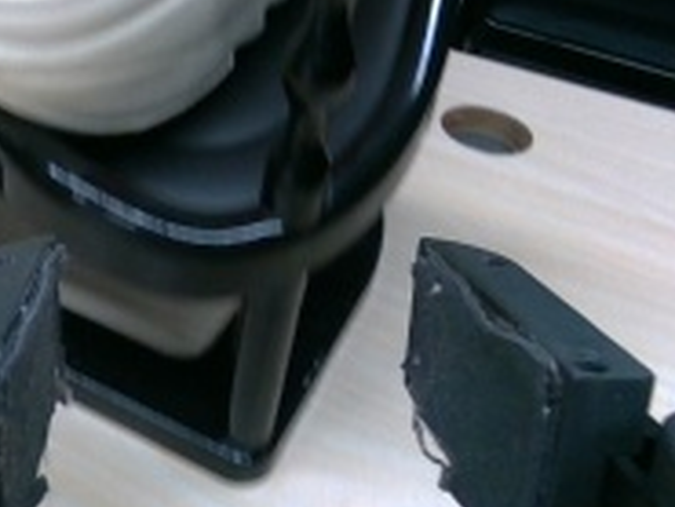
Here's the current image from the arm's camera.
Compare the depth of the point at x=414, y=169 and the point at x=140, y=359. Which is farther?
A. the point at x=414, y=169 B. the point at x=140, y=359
A
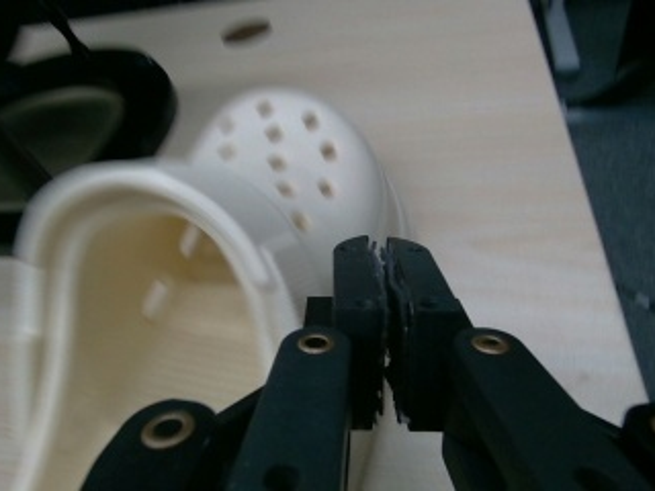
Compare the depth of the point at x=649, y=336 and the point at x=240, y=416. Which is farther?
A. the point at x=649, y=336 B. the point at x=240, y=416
A
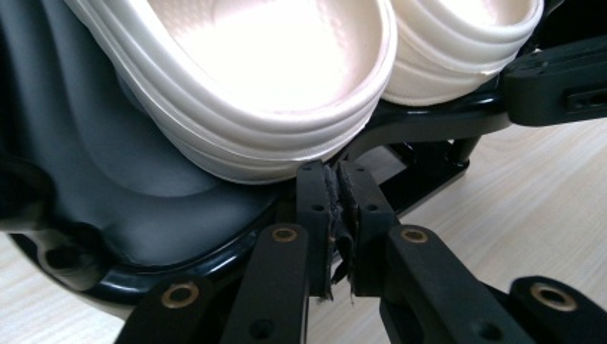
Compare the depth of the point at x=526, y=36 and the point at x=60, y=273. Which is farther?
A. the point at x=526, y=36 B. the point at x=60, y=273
A
